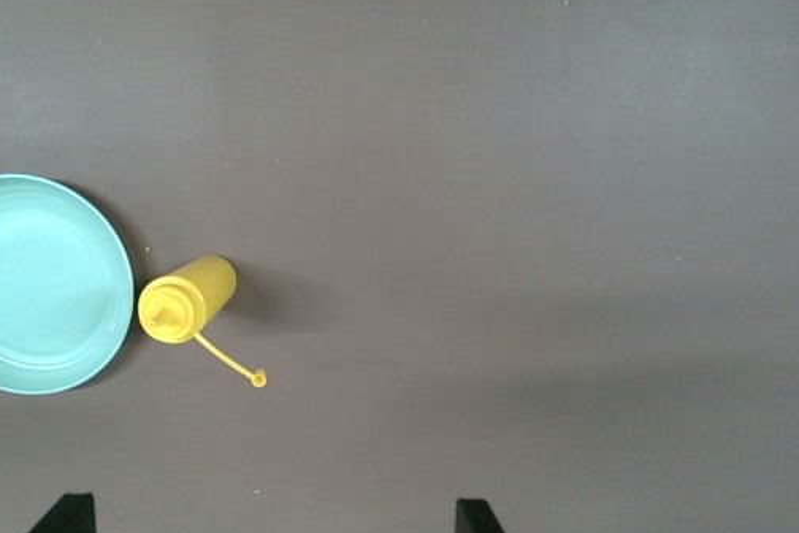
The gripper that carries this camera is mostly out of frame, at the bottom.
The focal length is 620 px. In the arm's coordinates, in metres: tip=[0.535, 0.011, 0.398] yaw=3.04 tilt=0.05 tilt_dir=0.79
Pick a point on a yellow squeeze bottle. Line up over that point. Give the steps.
Yellow squeeze bottle: pixel (181, 300)
Going straight down, the gripper lands at: (318, 286)
Offset right in the image ≈ -0.087 m
Offset up in the image ≈ 0.014 m, ignoring height (the point only appears below the landing spot because of the viewpoint)
Image right, in the arm's axes = (cos(yaw), sin(yaw)) = (cos(3.04), sin(3.04)) = (-0.995, 0.101)
Image up, in the arm's axes = (-sin(yaw), cos(yaw)) = (-0.101, -0.995)
Move = offset right * image right + offset up * image up = -0.087 * (-0.995, 0.101) + 0.014 * (-0.101, -0.995) = (0.085, -0.023) m
Goal = tip + move = (0.535, 0.011) + (0.085, -0.023) = (0.620, -0.012) m
Distance to move = sqrt(0.085^2 + (-0.023)^2) = 0.088 m
Already lined up (within 0.02 m)? 0.088 >= 0.02, so no
